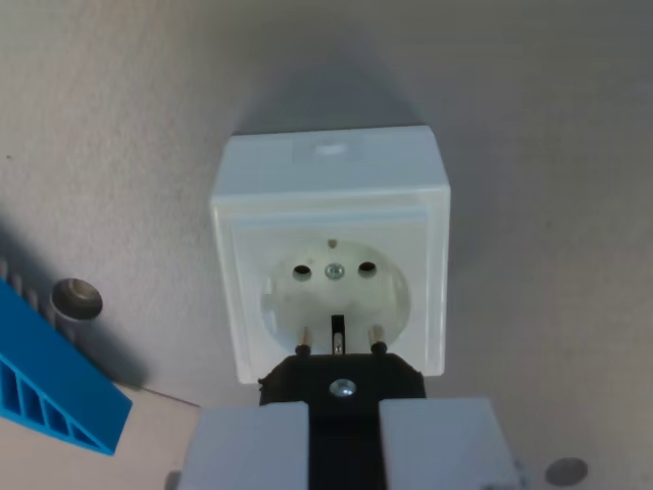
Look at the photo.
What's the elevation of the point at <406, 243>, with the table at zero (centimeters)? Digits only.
4.8
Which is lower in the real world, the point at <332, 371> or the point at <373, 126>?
point at <373, 126>
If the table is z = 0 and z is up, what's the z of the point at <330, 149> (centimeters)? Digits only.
1.8
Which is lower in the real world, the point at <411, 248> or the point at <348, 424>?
point at <411, 248>
